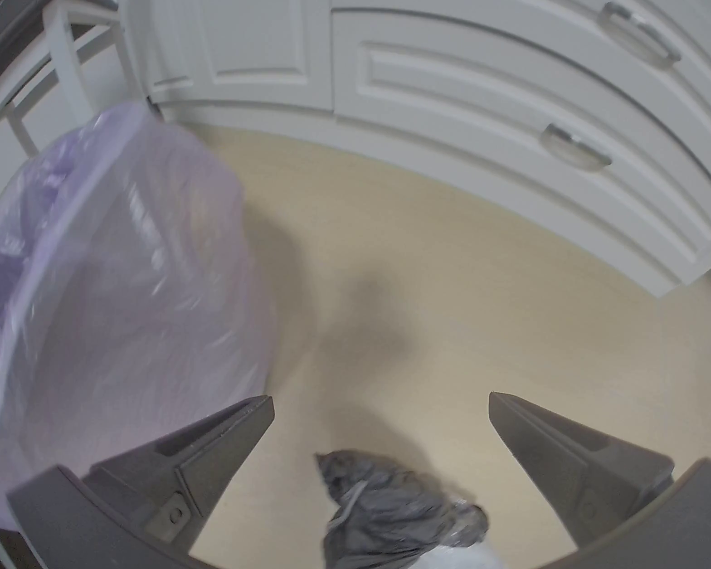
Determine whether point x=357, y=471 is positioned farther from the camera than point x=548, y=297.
No
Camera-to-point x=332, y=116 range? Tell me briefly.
Roughly 38.6 cm.
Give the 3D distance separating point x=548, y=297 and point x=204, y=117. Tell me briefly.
93.4 cm
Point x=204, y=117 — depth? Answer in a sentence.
It's about 53.9 cm away.
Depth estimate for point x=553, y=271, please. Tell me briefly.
30.1 cm.
